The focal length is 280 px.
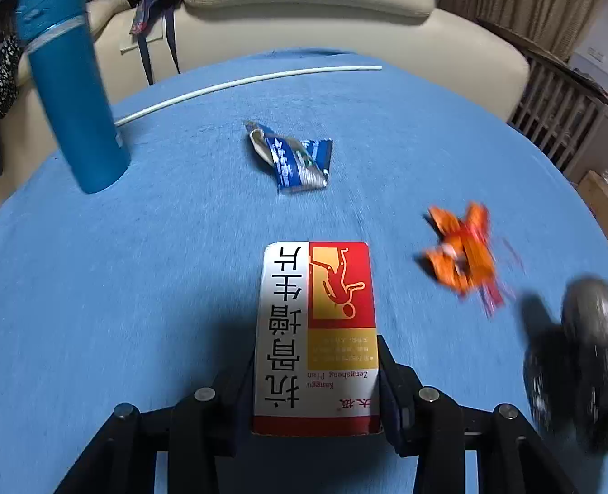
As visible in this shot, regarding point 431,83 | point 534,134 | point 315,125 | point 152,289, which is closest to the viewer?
point 152,289

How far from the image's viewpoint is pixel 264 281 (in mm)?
104

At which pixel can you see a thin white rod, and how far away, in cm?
[245,81], 35.9 cm

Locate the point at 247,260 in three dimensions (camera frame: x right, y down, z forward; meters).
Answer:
(-0.035, 0.008, 0.168)

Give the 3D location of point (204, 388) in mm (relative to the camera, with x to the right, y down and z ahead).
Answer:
(-30, 41, 71)

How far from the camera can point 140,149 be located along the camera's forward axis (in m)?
0.249

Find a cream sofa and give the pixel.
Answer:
(314, 11)

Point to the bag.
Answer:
[593, 349]

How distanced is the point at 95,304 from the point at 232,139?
19.3 cm

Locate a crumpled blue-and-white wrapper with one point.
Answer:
(295, 159)

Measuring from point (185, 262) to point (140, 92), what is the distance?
15.93 inches

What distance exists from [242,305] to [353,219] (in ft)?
0.317

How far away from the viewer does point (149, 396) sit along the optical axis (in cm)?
11.3

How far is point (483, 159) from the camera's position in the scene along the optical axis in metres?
0.275

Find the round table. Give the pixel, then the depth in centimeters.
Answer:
(87, 277), 15.3 centimeters

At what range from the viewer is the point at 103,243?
6.77 inches

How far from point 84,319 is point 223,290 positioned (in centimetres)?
10.0

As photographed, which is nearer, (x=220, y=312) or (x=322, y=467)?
(x=322, y=467)

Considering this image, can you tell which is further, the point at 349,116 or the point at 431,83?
the point at 431,83

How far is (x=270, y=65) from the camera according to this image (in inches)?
16.35

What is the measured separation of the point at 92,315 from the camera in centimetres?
13.7

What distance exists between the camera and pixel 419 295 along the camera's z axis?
0.520 feet

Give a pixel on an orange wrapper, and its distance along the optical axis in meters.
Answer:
(463, 255), 0.157 meters
